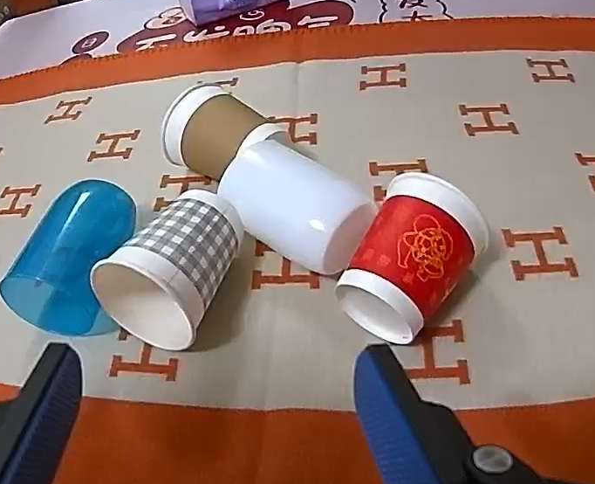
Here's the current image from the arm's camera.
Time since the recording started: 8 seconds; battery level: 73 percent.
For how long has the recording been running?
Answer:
8 seconds
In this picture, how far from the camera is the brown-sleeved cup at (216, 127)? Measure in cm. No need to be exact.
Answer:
38 cm.
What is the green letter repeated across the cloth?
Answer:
The letters are orange, not green.
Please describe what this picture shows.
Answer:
Several cups of various colours lie on their sides on a patterned cloth, with the two jaws of a gripper visible at the bottom.
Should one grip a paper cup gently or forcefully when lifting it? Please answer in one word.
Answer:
Gently
